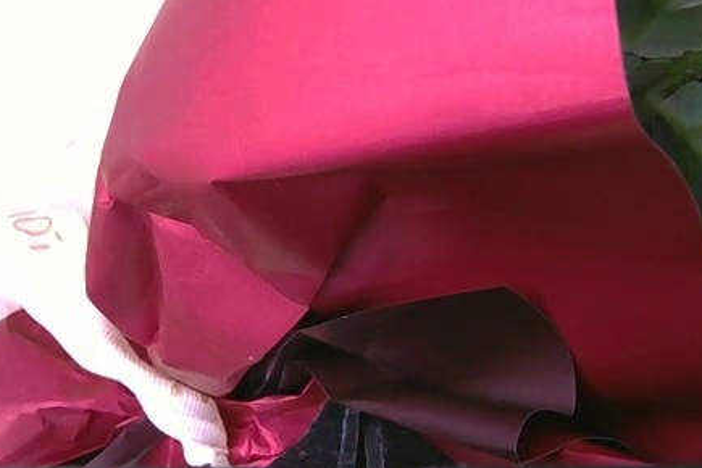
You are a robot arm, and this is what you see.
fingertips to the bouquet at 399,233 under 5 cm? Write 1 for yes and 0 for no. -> 0
